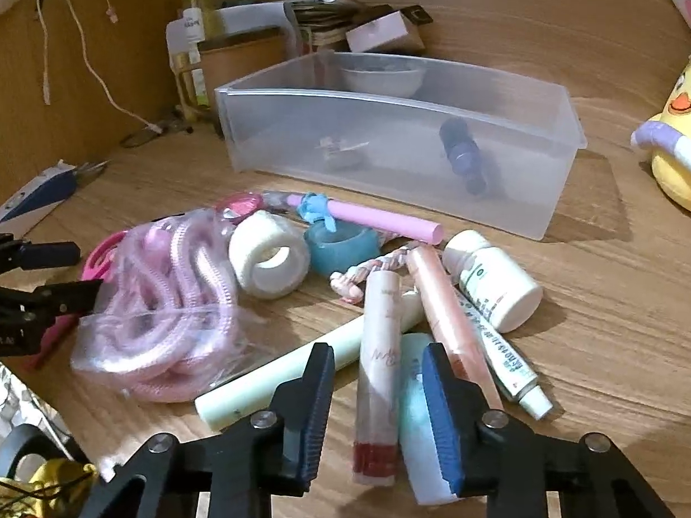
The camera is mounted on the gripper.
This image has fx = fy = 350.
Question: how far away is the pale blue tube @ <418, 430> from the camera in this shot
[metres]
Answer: Roughly 0.112 metres

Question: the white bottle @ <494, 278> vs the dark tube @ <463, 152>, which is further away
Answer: The dark tube

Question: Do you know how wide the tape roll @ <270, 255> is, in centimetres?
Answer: Roughly 3.9 centimetres

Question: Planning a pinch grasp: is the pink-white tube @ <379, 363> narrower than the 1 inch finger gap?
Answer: Yes

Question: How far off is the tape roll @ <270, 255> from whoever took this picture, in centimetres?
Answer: Roughly 15.8 centimetres

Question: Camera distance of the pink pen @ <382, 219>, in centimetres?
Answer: Roughly 16.0 centimetres

